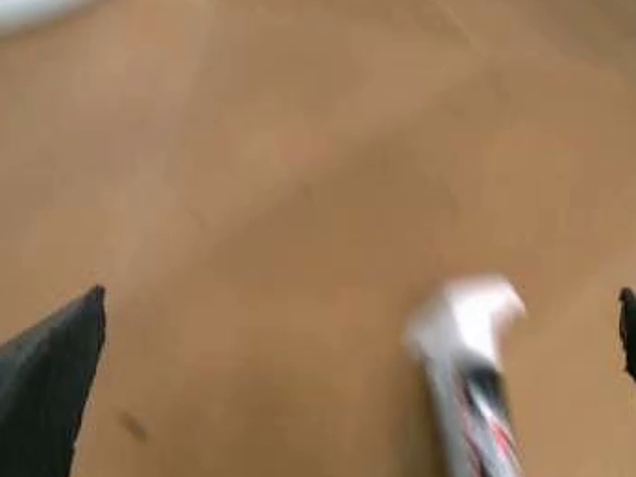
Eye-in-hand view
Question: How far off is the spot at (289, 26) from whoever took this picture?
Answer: 44.3 cm

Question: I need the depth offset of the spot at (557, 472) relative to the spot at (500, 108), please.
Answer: -10.8 cm

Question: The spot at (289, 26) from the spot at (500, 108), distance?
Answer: 15.4 cm

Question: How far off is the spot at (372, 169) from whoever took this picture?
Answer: 38.8 cm

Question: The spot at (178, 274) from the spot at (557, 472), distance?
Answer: 22.2 cm

